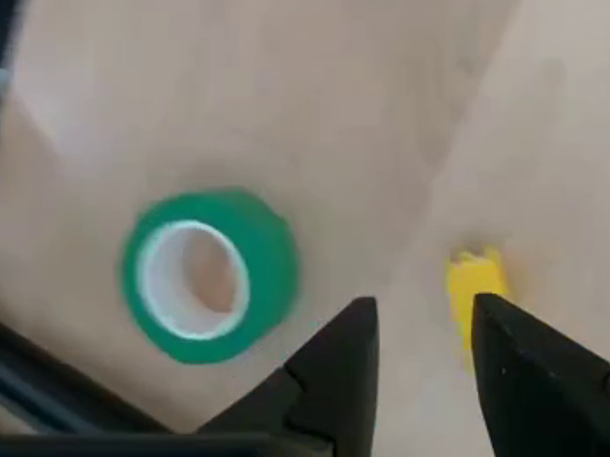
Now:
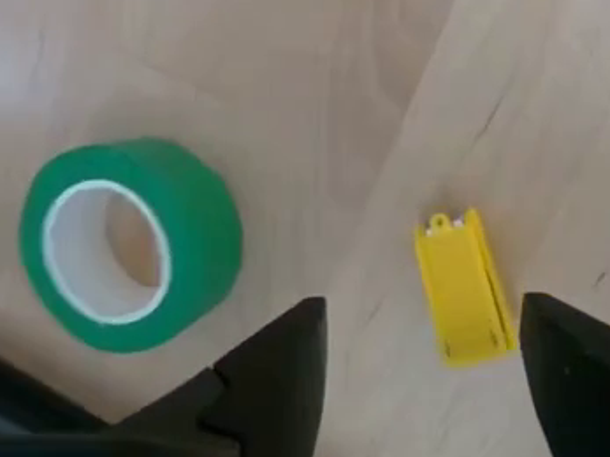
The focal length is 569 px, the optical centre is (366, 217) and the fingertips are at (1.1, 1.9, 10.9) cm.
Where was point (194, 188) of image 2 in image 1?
[266, 232]
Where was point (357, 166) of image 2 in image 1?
[399, 214]
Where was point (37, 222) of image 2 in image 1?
[137, 254]
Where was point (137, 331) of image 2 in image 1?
[213, 346]
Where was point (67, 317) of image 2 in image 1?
[155, 333]
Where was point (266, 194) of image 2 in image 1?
[322, 236]
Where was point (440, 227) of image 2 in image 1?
[466, 262]
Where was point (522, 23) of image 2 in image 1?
[532, 106]
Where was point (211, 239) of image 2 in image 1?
[276, 273]
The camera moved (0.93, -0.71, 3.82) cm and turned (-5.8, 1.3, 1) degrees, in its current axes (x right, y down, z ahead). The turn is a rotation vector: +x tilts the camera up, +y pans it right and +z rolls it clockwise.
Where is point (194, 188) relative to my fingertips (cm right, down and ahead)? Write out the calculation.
Match in image 1: (266, 232)
Lens distortion: small
Without the rotation = (266, 232) rotated by (5.8, -1.3, -1) degrees = (252, 176)
Shift in x = 252 - 194 = 58 px
Pixels from centre = 252 - 366 = -114 px
Depth = (focal length * move right - pixels from centre * move ahead) / shift = (569 * 0.93 - (-114) * 3.82) / 58 = (529.17 - (-435.48)) / 58 = 964.65 / 58 = 16.6 cm
Right of the camera = (x - centre x) * depth / focal length = (194 - 366) * 16.6 / 569 = -5.0 cm
Down from the camera = (y - centre y) * depth / focal length = (188 - 217) * 16.6 / 569 = -0.8 cm
From the fingertips = (right, down, depth) - fingertips = (-5.0, -0.8, 16.6) - (1.1, 1.9, 10.9) = (-6.1, -2.7, 5.7) cm
Would closing now pinch that exact spot? no
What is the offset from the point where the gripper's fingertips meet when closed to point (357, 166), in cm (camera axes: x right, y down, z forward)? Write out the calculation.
Match in image 1: (399, 214)
Lens distortion: small
Without the rotation = (399, 214) rotated by (5.8, -1.3, -1) degrees = (386, 156)
Shift in x = 386 - 357 = 29 px
Pixels from centre = 386 - 366 = 20 px
Depth = (focal length * move right - pixels from centre * move ahead) / shift = (569 * 0.93 - 20 * 3.82) / 29 = (529.17 - 76.4) / 29 = 452.77 / 29 = 15.6 cm
Right of the camera = (x - centre x) * depth / focal length = (357 - 366) * 15.6 / 569 = -0.2 cm
Down from the camera = (y - centre y) * depth / focal length = (166 - 217) * 15.6 / 569 = -1.4 cm
From the fingertips = (right, down, depth) - fingertips = (-0.2, -1.4, 15.6) - (1.1, 1.9, 10.9) = (-1.3, -3.3, 4.7) cm
Would closing now pinch that exact spot? no
